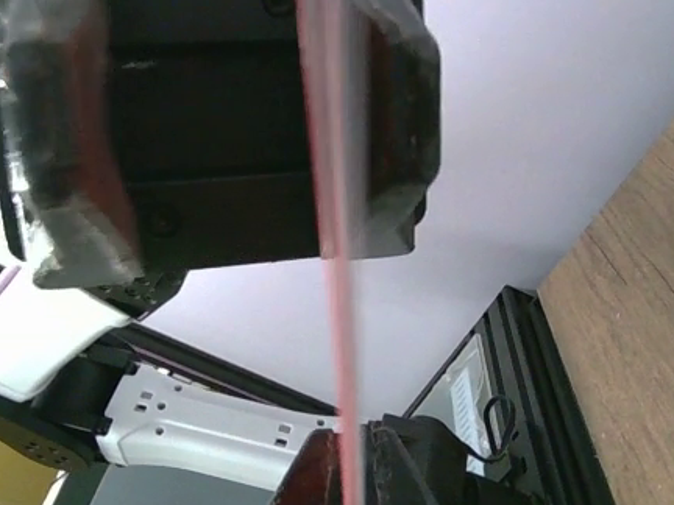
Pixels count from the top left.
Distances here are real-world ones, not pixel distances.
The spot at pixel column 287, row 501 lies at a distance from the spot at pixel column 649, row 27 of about 0.628 metres.
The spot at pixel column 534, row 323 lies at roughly 0.642 metres from the camera.
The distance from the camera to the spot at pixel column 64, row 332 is 0.336 metres.
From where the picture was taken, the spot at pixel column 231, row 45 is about 0.126 metres away.
